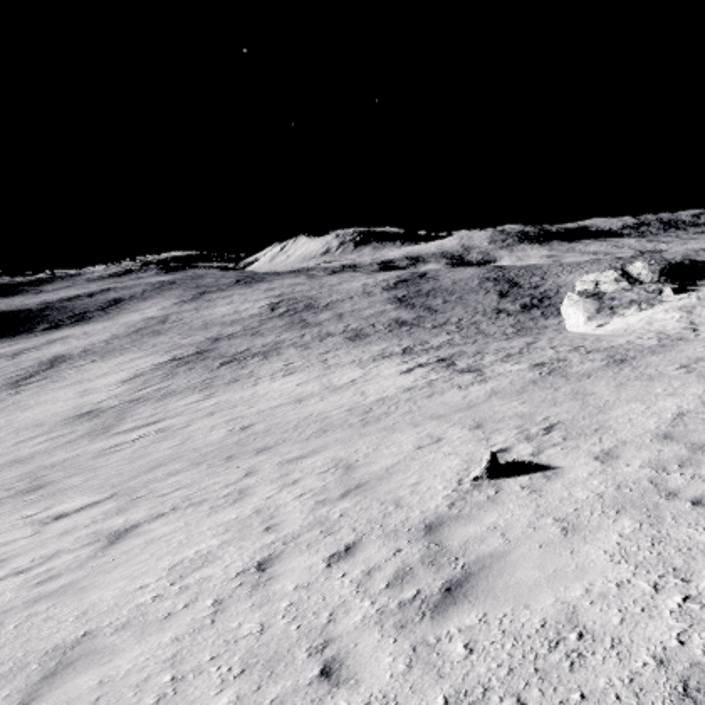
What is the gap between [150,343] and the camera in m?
70.2

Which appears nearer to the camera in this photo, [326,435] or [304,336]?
[326,435]

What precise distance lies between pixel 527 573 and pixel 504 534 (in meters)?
1.01

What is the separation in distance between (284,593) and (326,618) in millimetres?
946

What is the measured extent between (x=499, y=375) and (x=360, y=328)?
4007cm

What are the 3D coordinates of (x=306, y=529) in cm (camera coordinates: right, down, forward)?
(-62, 250, 826)

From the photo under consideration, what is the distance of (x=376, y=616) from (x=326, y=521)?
3120 millimetres

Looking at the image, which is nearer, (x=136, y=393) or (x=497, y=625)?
(x=497, y=625)

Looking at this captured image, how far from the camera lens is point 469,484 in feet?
27.5

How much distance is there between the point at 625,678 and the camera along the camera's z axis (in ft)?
11.9

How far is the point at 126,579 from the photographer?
8105mm

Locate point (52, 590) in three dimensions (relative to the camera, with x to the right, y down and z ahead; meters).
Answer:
(-4.12, 3.24, 8.46)

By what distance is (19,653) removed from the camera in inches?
264

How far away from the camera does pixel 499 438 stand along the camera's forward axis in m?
10.6

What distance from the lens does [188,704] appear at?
484 cm

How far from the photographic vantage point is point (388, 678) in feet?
14.4

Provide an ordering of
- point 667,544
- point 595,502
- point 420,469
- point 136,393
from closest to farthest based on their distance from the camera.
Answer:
point 667,544
point 595,502
point 420,469
point 136,393

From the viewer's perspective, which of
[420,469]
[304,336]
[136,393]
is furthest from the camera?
[304,336]

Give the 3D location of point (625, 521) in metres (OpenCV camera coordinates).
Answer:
(2.95, 1.80, 5.80)

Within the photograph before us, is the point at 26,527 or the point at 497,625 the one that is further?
the point at 26,527

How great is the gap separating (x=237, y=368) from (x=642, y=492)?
1650 inches

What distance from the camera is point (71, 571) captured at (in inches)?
357

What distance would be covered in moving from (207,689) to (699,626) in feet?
12.7
